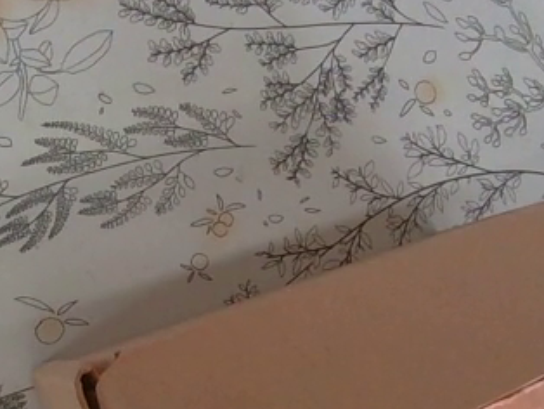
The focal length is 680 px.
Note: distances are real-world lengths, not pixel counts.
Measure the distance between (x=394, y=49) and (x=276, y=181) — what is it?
0.229 ft

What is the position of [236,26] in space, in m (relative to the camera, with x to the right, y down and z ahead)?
(-0.013, -0.059, 0.234)

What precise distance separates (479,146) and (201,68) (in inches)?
4.42

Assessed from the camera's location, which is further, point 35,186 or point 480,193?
point 480,193

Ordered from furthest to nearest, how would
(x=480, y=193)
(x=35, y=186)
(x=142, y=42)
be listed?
(x=480, y=193) > (x=142, y=42) > (x=35, y=186)

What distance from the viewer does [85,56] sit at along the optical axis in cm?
21.0

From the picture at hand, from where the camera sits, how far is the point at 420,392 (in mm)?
95

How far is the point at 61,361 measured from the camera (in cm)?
18.8

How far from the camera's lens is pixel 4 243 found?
0.191 meters

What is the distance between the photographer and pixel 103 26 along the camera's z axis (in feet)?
0.701

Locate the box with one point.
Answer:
[420,357]

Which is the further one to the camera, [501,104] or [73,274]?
[501,104]

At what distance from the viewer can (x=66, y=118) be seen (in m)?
0.204

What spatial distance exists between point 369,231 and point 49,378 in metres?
0.123

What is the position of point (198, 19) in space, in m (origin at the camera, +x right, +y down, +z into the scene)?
(-0.025, -0.061, 0.228)

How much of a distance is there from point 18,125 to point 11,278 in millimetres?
46

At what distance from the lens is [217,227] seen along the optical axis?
221mm

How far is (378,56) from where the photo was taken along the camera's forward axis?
257mm
